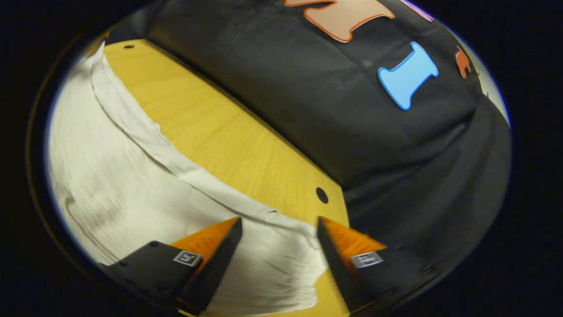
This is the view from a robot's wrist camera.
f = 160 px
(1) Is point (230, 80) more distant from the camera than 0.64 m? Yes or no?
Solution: No.
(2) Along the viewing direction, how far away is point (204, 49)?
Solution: Approx. 0.277 m.
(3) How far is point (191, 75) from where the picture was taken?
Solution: Approx. 0.303 m.
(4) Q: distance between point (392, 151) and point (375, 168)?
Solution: Approx. 0.099 m.
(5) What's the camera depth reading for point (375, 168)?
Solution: Approx. 0.522 m.
